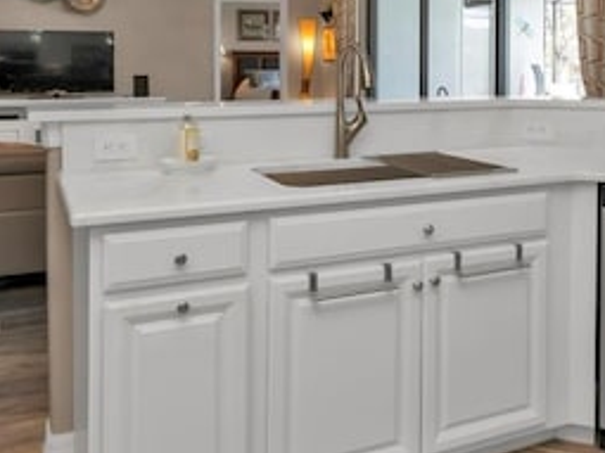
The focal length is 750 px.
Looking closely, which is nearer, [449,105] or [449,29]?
[449,105]

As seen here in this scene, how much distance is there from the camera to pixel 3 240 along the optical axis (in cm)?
402

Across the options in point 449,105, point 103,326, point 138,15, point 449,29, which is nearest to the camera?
point 103,326

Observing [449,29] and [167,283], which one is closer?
[167,283]

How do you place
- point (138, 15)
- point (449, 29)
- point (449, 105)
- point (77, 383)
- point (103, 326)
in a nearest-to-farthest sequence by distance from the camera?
1. point (103, 326)
2. point (77, 383)
3. point (449, 105)
4. point (449, 29)
5. point (138, 15)

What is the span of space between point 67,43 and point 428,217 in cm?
694

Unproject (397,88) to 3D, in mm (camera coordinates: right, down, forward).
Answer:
(1003, -1449, 7663)

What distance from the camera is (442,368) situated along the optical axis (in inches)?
84.7

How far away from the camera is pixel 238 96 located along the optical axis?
8.84 meters

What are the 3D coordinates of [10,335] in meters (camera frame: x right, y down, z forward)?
(-1.29, 0.46, 3.59)

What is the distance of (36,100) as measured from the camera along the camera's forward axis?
7451 mm

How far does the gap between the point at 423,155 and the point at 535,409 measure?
92cm

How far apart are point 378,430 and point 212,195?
2.57 ft

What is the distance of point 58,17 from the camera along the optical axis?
8082 mm

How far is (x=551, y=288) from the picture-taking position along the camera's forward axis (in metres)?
2.27

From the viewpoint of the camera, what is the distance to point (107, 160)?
91.1 inches

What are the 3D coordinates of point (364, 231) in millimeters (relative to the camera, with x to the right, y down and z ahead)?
(167, 7, 1984)

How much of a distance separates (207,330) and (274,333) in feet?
0.57

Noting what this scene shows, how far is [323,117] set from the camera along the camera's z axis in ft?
8.40

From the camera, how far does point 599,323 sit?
7.45ft

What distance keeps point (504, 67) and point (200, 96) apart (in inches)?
167

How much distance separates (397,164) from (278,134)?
414 mm

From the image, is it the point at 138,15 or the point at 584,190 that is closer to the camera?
the point at 584,190
